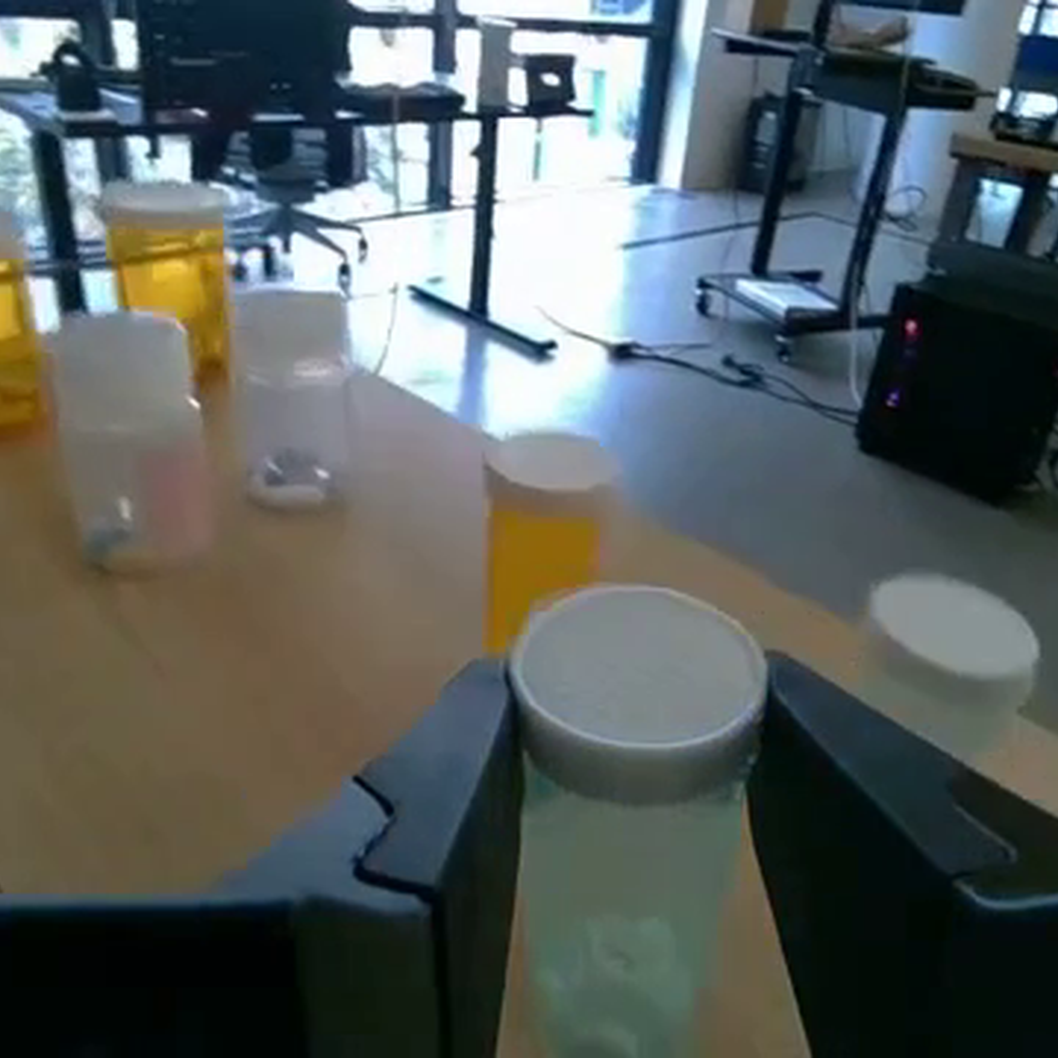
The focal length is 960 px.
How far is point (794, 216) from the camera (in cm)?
467.3
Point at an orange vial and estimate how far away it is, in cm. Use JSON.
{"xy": [551, 474], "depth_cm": 18.9}
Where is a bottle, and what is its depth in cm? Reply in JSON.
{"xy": [133, 451], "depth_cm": 23.4}
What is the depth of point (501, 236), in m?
4.253
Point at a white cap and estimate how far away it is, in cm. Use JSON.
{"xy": [636, 665], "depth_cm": 9.6}
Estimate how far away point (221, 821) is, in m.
0.181
